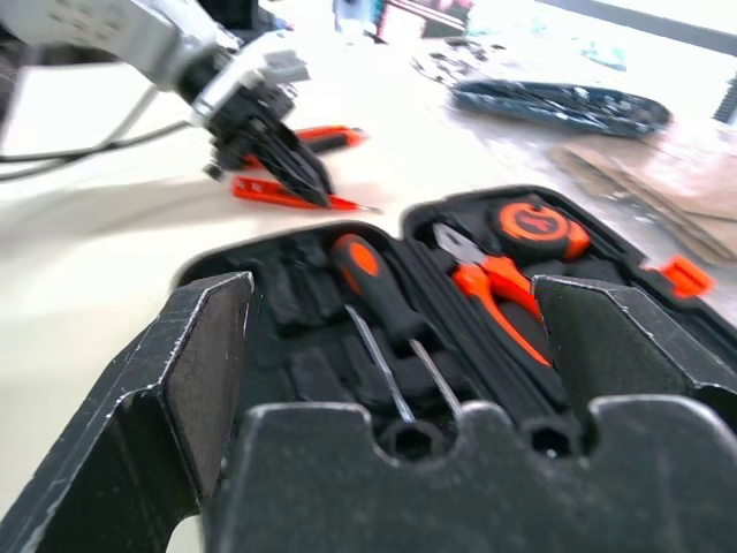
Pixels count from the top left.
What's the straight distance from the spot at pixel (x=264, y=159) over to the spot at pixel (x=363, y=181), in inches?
4
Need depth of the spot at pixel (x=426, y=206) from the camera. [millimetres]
337
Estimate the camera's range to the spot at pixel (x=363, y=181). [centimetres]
42
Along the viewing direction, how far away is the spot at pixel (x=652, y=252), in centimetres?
35
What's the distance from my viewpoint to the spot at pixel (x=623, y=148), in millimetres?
448
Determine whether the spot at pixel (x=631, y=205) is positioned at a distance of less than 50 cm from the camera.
Yep.
